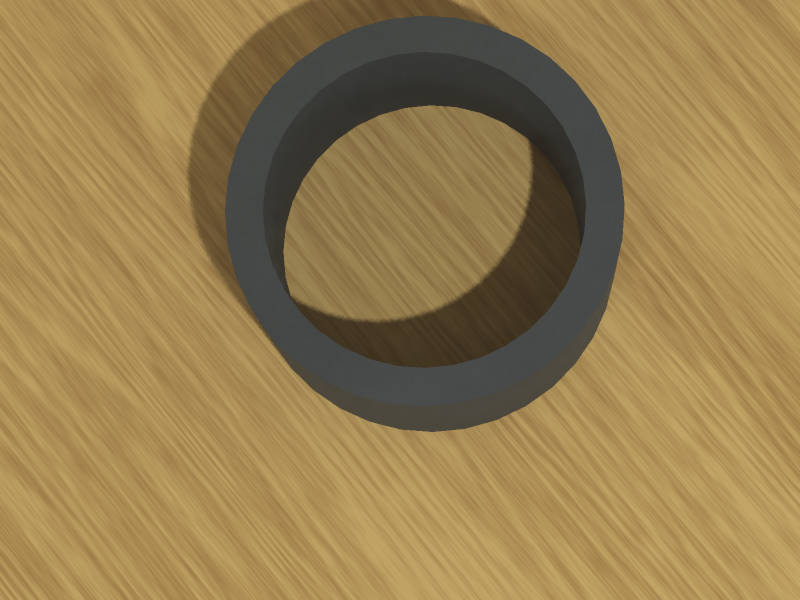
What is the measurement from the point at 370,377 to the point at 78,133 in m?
0.117

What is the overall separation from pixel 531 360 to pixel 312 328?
0.169ft

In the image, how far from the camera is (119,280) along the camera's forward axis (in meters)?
0.582

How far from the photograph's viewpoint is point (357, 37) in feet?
1.774

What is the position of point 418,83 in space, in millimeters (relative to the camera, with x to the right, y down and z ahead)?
(5, -54, 565)

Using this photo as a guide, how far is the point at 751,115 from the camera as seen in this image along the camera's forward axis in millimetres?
582

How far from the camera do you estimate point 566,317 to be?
0.526m

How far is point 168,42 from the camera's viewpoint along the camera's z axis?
0.593 m

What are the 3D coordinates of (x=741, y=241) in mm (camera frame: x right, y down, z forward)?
(87, -15, 576)

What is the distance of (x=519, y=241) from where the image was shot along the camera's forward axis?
1.899 ft

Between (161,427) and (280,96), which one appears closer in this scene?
(280,96)

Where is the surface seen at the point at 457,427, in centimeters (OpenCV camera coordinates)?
(1.4, 3.2, 56.7)

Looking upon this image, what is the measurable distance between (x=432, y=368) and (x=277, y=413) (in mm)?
63

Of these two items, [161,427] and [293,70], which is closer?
[293,70]

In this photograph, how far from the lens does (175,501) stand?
571 mm

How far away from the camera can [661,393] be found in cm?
57.0

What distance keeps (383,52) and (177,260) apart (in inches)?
3.30

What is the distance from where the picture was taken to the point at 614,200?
53.0 centimetres

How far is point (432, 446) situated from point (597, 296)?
0.069 meters

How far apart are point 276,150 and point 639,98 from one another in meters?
0.103
